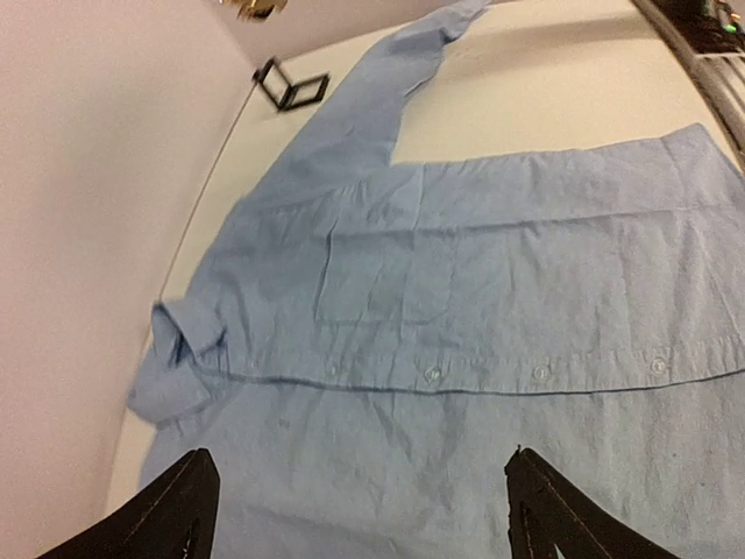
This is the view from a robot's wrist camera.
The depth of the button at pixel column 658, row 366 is 224 millimeters.
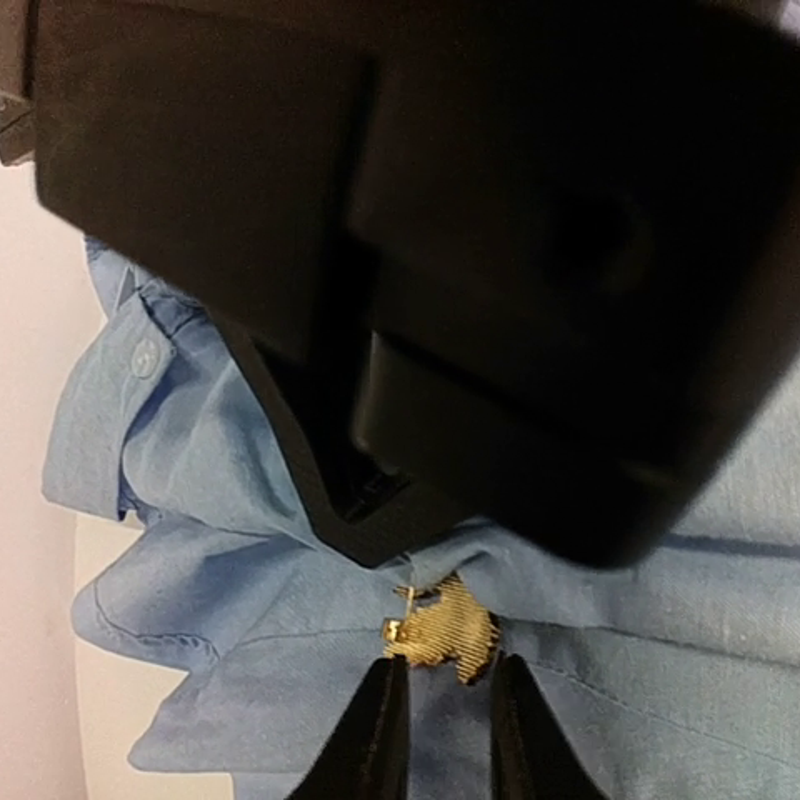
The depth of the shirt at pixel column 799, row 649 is 64 millimeters.
